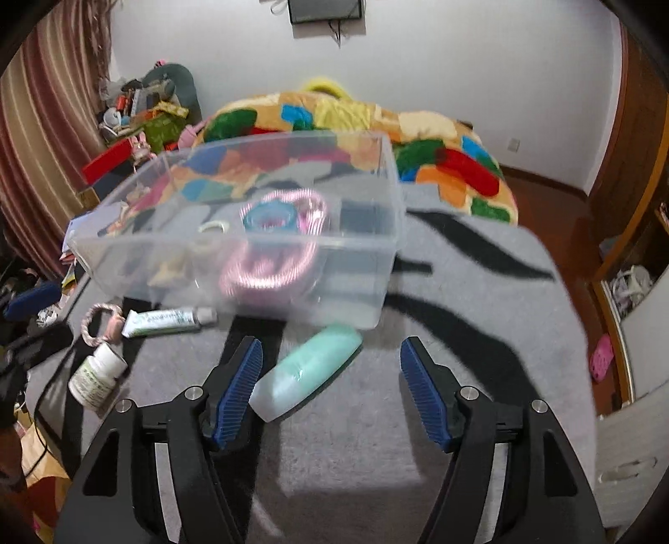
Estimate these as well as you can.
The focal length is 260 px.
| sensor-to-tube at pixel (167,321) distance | 15.3 cm |
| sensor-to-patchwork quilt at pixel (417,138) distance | 59.0 cm |
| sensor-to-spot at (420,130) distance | 59.3 cm |
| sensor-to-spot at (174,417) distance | 5.9 cm |
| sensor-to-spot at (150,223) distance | 23.4 cm |
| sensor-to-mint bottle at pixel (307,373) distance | 12.7 cm |
